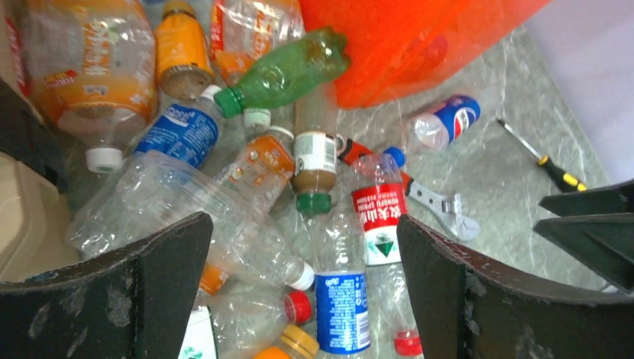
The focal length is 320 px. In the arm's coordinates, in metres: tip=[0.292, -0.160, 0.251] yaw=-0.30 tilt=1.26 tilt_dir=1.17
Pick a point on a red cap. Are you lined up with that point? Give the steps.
Red cap: at (297, 308)
Spot straight below the gripper: (246, 265)
Error right in the image ≈ 0.057 m
Error up in the image ≈ -0.043 m
Image right, in the arm's axes = (cos(yaw), sin(yaw)) = (cos(-0.30), sin(-0.30)) = (0.955, -0.296)
Image up, in the arm's axes = (-sin(yaw), cos(yaw)) = (0.296, 0.955)
Move = error right * image right + error up * image up = 0.057 * (0.955, -0.296) + (-0.043) * (0.296, 0.955) = (0.042, -0.058) m
Target = tip + move = (0.292, -0.160) + (0.042, -0.058) = (0.334, -0.218) m
Distance to move = sqrt(0.042^2 + (-0.058)^2) = 0.072 m
Lined up (within 0.02 m)? 0.072 >= 0.02, so no
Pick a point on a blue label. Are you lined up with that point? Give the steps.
Blue label: at (339, 289)
Spot straight below the gripper: (246, 265)
Error right in the image ≈ 0.093 m
Error up in the image ≈ -0.024 m
Image right, in the arm's axes = (cos(yaw), sin(yaw)) = (cos(-0.30), sin(-0.30)) = (0.955, -0.296)
Image up, in the arm's axes = (-sin(yaw), cos(yaw)) = (0.296, 0.955)
Move = error right * image right + error up * image up = 0.093 * (0.955, -0.296) + (-0.024) * (0.296, 0.955) = (0.082, -0.050) m
Target = tip + move = (0.292, -0.160) + (0.082, -0.050) = (0.374, -0.210) m
Distance to move = sqrt(0.082^2 + (-0.050)^2) = 0.096 m
Lined up (within 0.02 m)? 0.096 >= 0.02, so no
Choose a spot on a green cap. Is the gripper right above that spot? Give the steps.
Green cap: at (313, 203)
Spot straight below the gripper: (246, 265)
Error right in the image ≈ 0.067 m
Error up in the image ≈ 0.068 m
Image right, in the arm's axes = (cos(yaw), sin(yaw)) = (cos(-0.30), sin(-0.30)) = (0.955, -0.296)
Image up, in the arm's axes = (-sin(yaw), cos(yaw)) = (0.296, 0.955)
Move = error right * image right + error up * image up = 0.067 * (0.955, -0.296) + 0.068 * (0.296, 0.955) = (0.084, 0.045) m
Target = tip + move = (0.292, -0.160) + (0.084, 0.045) = (0.376, -0.115) m
Distance to move = sqrt(0.084^2 + 0.045^2) = 0.095 m
Lined up (within 0.02 m)? 0.095 >= 0.02, so no
